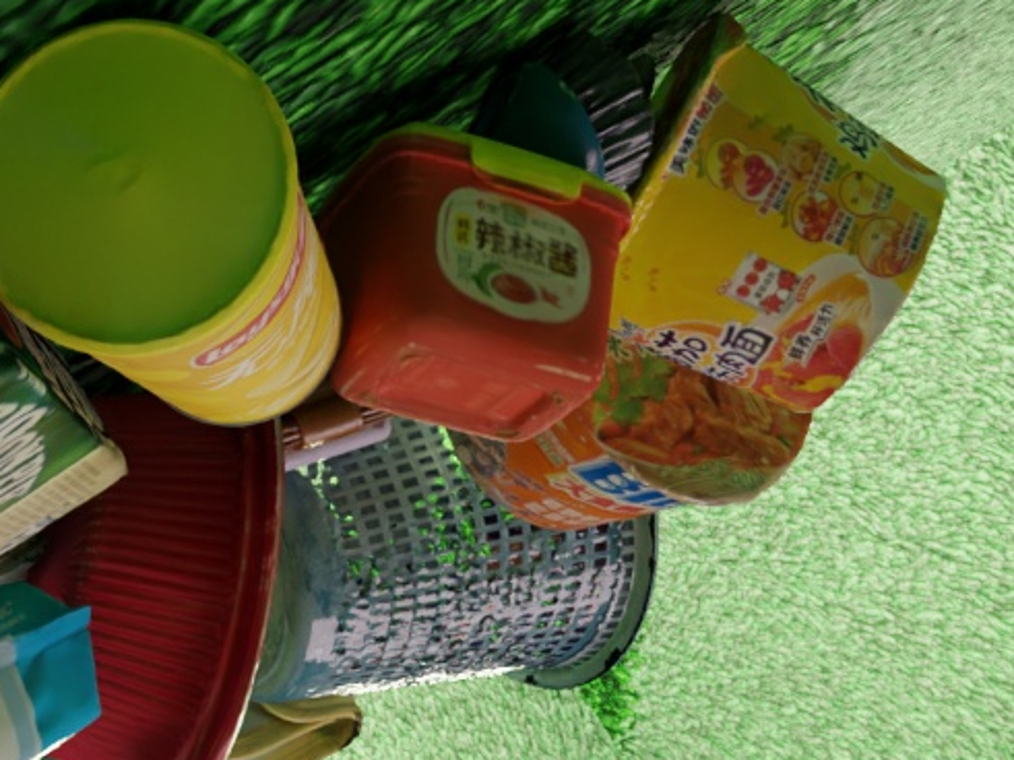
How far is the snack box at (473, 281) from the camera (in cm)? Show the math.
Edge pixels: (469, 133), (471, 435)
Actual size ≈ 9.8 cm
Apparent size = √((471 - 469)² + (435 - 133)²) = 302 px
Focal length ≈ 1890 px
Distance = focal length · actual size / apparent size = 1890 · 9.8 / 302 = 61.3 cm
